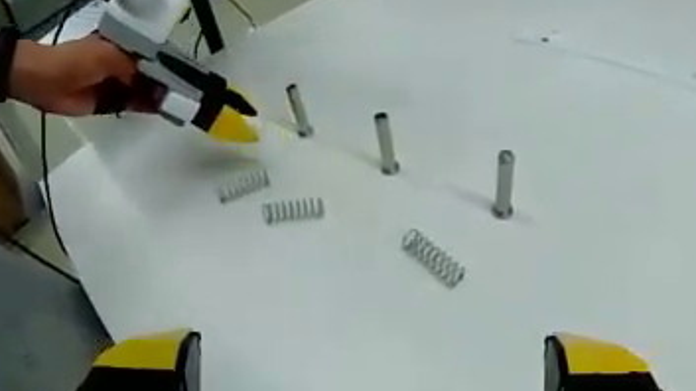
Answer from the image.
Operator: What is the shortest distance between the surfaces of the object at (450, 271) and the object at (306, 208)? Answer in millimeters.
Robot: ~77 mm.
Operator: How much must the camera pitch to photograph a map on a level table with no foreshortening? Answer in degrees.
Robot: ~46°.
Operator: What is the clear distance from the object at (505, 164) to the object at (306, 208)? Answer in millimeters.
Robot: ~137 mm.
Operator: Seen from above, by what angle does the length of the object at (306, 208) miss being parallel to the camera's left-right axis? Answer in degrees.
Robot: ~1°.
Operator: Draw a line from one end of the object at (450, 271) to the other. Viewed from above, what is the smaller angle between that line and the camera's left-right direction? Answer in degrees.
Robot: ~55°.
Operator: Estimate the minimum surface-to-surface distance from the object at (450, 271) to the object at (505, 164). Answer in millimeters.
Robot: ~54 mm.
